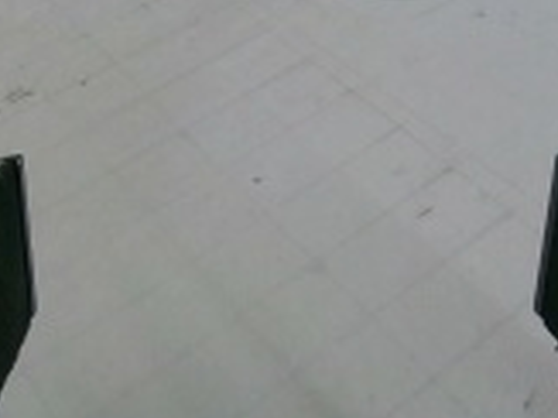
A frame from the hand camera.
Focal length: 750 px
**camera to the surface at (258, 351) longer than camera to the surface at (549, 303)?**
Yes.

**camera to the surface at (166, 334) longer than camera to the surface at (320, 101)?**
No.

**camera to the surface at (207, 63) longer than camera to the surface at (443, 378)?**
Yes.

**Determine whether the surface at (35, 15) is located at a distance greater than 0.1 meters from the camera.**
Yes.

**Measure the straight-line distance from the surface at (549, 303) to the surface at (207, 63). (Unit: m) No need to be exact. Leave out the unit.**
0.15

